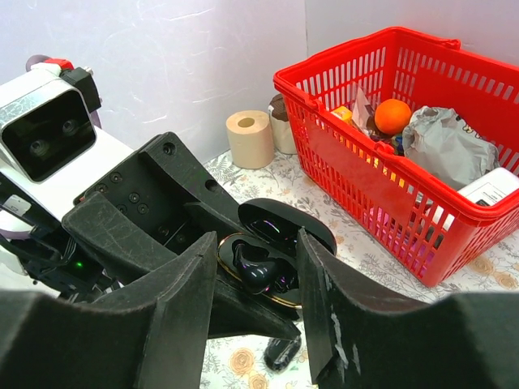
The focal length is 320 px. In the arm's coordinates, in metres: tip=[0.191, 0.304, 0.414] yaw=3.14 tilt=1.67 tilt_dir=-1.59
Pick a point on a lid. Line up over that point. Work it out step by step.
Lid: at (272, 220)
Spot straight below the gripper: (259, 250)
Error right in the image: about 0.008 m
Error up in the image: about 0.008 m
Image right, in the arm's axes = (cos(yaw), sin(yaw)) = (cos(3.14), sin(3.14)) = (-1.000, 0.002)
Image up, in the arm's axes = (-sin(yaw), cos(yaw)) = (-0.002, -1.000)
Move = error right * image right + error up * image up = 0.008 * (-1.000, 0.002) + 0.008 * (-0.002, -1.000) = (-0.008, -0.008) m
Target = tip + move = (0.191, 0.304) + (-0.008, -0.008) = (0.183, 0.296) m
Distance to move = sqrt((-0.008)^2 + (-0.008)^2) = 0.011 m
Lined up before the move (within 0.02 m)? 0.011 < 0.02, so yes
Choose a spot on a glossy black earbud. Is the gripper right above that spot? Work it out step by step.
Glossy black earbud: at (263, 273)
Spot straight below the gripper: (259, 250)
Error right in the image: about 0.002 m
Error up in the image: about -0.015 m
Image right, in the arm's axes = (cos(yaw), sin(yaw)) = (cos(3.14), sin(3.14)) = (-1.000, 0.002)
Image up, in the arm's axes = (-sin(yaw), cos(yaw)) = (-0.002, -1.000)
Move = error right * image right + error up * image up = 0.002 * (-1.000, 0.002) + (-0.015) * (-0.002, -1.000) = (-0.002, 0.015) m
Target = tip + move = (0.191, 0.304) + (-0.002, 0.015) = (0.189, 0.319) m
Distance to move = sqrt((-0.002)^2 + 0.015^2) = 0.015 m
Lined up (within 0.02 m)? 0.015 < 0.02, so yes
